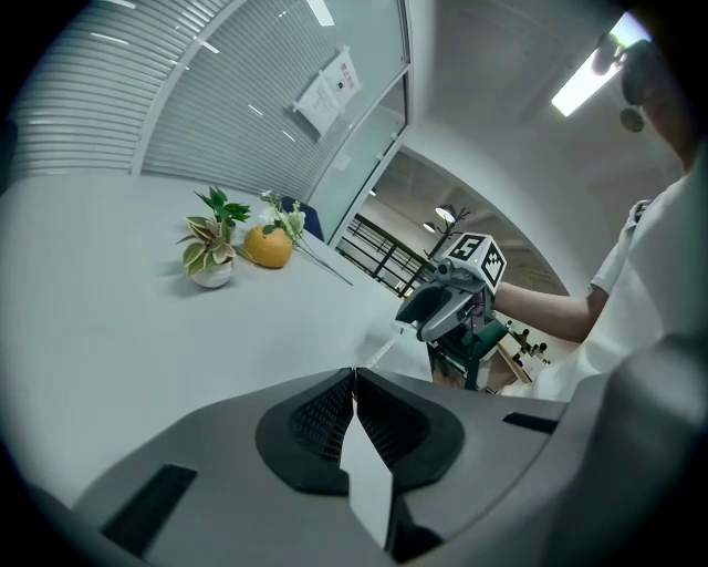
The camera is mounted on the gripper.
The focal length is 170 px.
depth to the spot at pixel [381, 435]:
76 millimetres.
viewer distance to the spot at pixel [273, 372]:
159 millimetres.
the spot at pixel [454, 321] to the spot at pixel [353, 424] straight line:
186 millimetres.
